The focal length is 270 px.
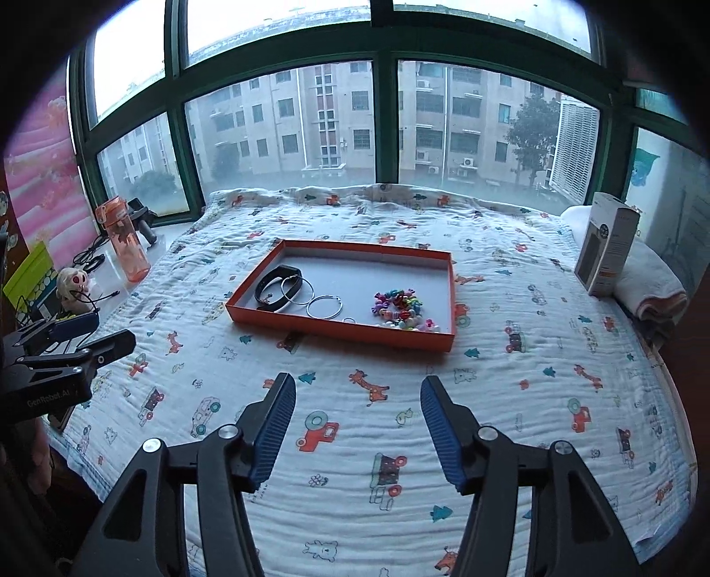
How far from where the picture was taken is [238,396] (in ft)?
0.896

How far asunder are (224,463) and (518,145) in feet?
2.551

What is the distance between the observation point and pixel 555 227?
20.38 inches

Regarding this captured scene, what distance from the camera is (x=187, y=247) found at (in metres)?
0.562

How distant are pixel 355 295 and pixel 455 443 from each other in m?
0.326

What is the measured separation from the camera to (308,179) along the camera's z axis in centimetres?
67.8

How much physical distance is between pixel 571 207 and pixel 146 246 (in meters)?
1.244

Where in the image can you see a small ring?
(349, 320)

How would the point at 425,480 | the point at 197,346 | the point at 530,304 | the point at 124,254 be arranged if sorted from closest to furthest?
the point at 425,480
the point at 197,346
the point at 530,304
the point at 124,254

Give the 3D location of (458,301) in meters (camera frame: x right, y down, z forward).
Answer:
(0.148, -0.009, 0.377)

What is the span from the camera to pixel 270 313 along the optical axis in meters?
0.329

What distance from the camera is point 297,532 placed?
0.537ft

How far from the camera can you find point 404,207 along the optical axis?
607mm

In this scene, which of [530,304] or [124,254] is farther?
[124,254]

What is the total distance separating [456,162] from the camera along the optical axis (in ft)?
1.905

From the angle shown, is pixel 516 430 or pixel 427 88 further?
pixel 427 88

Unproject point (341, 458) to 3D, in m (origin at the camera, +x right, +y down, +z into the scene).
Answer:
(-0.013, 0.137, 0.220)

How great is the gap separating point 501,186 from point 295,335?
2.071ft
